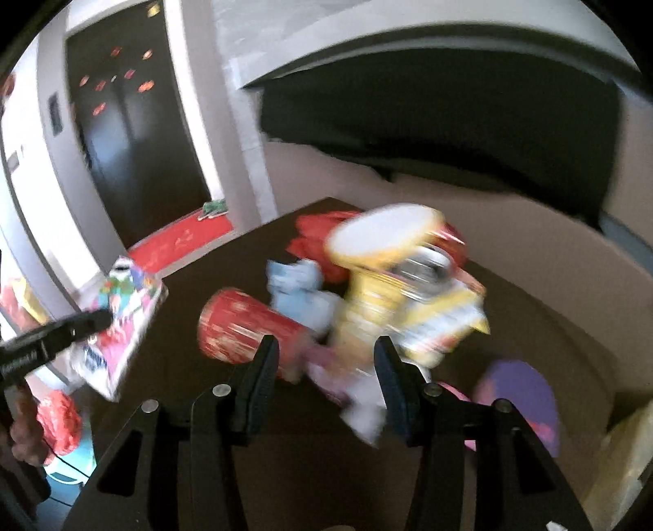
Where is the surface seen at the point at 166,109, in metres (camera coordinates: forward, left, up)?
(1.362, 1.267, 1.339)

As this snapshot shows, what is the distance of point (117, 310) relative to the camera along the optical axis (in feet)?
0.53

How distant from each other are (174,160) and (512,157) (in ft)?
7.28

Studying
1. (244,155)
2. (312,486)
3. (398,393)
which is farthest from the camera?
(244,155)

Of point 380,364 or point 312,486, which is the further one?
point 312,486

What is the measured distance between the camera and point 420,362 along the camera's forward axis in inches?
7.26

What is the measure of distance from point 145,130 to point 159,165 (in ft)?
1.13

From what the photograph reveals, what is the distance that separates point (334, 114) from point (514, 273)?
13.49 inches

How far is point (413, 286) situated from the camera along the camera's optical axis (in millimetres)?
203

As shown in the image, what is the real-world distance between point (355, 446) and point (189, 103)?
2251 mm

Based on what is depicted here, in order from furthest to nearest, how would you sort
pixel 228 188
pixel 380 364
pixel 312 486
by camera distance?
pixel 228 188 → pixel 312 486 → pixel 380 364

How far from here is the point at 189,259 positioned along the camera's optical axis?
137.8 cm

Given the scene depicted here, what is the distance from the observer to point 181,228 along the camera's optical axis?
1.76 metres

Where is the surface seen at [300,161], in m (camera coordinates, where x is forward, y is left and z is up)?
(0.541, 0.058, 0.271)

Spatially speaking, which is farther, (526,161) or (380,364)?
(526,161)

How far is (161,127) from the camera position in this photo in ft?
4.68

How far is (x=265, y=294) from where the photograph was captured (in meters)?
0.30

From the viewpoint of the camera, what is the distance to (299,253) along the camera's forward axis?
1.032ft

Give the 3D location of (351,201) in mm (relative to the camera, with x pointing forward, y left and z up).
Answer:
(463, -51, 144)

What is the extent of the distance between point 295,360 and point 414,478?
0.435ft

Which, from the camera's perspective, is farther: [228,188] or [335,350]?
[228,188]

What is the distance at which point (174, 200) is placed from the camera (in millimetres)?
1816

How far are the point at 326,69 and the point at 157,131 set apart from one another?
1944 mm
